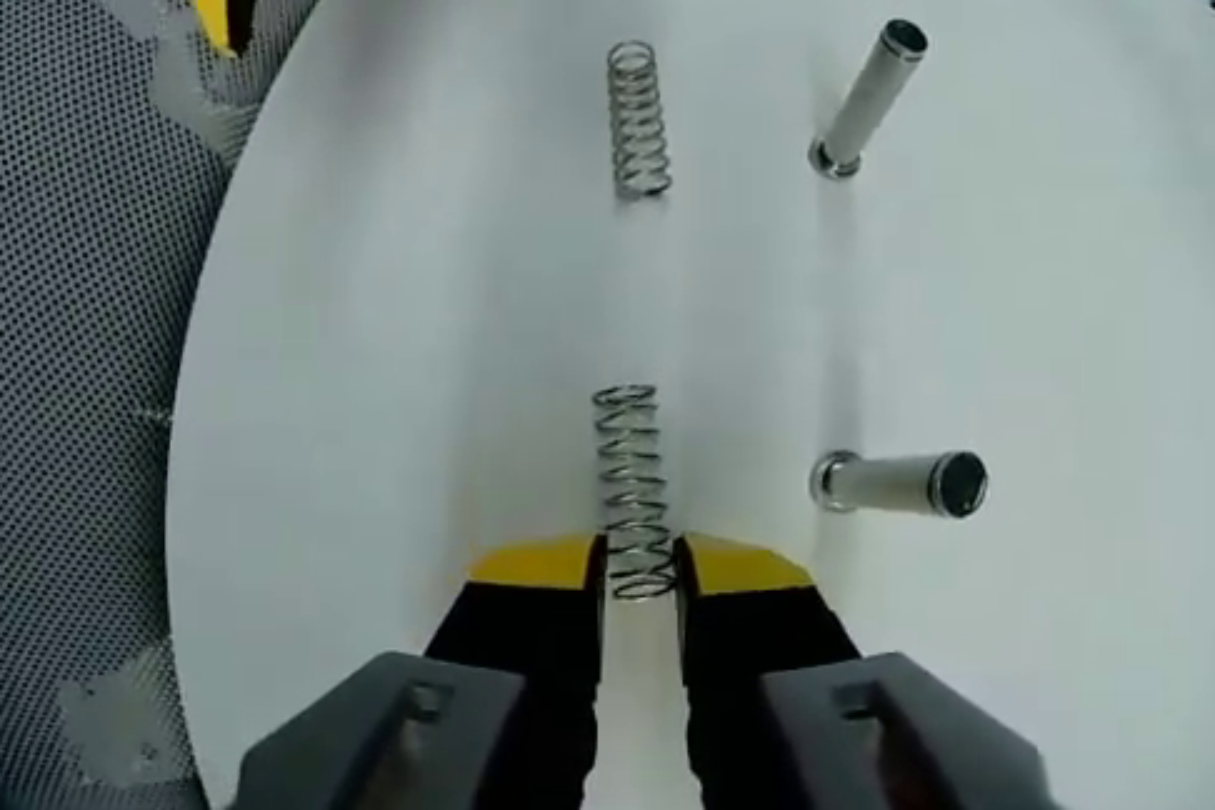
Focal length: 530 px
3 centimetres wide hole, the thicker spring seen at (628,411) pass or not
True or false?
True.
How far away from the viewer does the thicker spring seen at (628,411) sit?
Depth: 13.2 centimetres.
